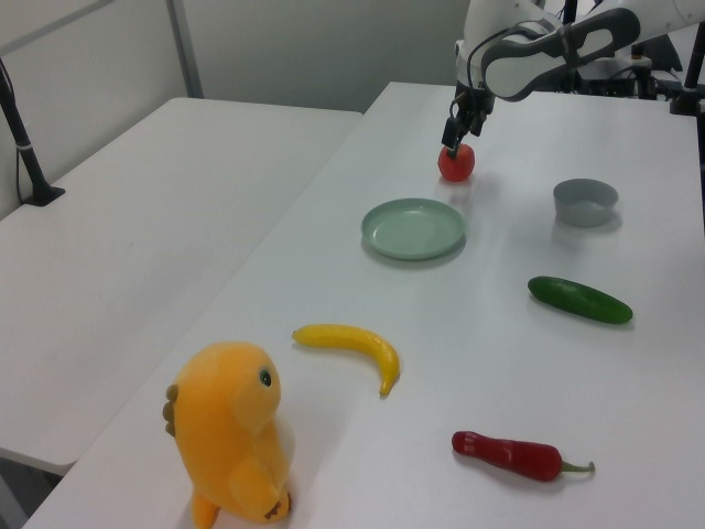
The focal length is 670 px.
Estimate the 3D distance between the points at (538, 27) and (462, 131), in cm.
26.8
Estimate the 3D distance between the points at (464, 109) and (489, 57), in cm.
20.0
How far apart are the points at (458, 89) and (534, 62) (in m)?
0.242
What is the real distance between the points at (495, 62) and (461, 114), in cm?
22.5
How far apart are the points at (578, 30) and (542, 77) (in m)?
0.093
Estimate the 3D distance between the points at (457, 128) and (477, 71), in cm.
12.0
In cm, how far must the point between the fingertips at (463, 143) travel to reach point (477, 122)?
5.3
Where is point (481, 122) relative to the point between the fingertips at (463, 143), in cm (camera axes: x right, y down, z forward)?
3.8, -4.2, -0.8
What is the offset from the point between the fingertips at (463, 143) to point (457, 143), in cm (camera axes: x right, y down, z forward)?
-2.2, 1.2, -6.5
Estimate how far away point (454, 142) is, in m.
1.321
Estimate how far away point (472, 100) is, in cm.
127.6
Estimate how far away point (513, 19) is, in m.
1.138
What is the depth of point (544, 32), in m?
1.112
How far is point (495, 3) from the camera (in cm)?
111.9
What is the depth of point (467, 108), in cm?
129.2
